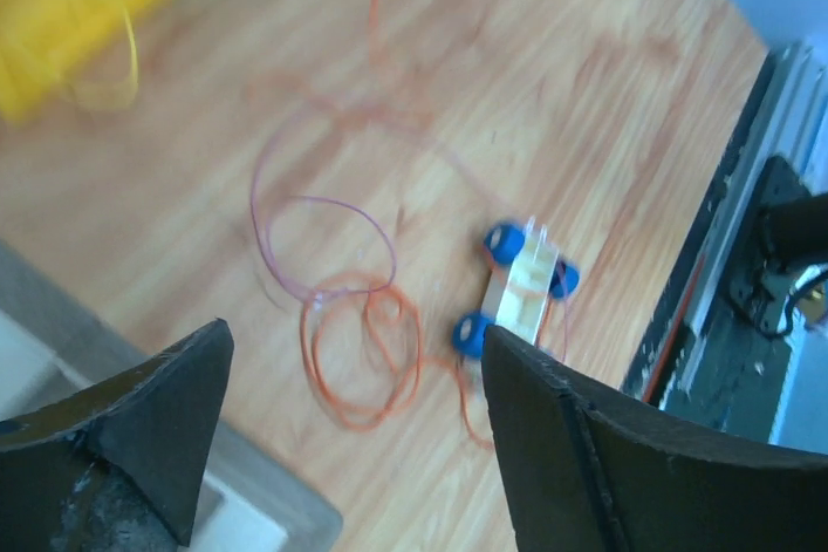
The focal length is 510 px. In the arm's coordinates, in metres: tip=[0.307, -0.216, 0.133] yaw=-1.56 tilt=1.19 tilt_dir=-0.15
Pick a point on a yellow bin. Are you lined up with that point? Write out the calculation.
Yellow bin: at (16, 36)
Where the gripper would land, going straight down: (266, 366)
Offset right in the picture ≈ -0.118 m
Offset up in the picture ≈ 0.118 m
Picture right, in the arm's axes = (cos(yaw), sin(yaw)) = (cos(-1.56), sin(-1.56)) = (0.011, -1.000)
Picture up, in the arm's axes = (-sin(yaw), cos(yaw)) = (1.000, 0.011)
Move = offset right × picture right + offset up × picture up = -0.118 × (0.011, -1.000) + 0.118 × (1.000, 0.011) = (0.117, 0.119) m
New position = tip + move = (0.307, -0.216) + (0.117, 0.119) = (0.424, -0.097) m
Distance to move = √(0.117² + 0.119²) = 0.167 m
Lined up (within 0.02 m)? 0.167 ≥ 0.02, so no
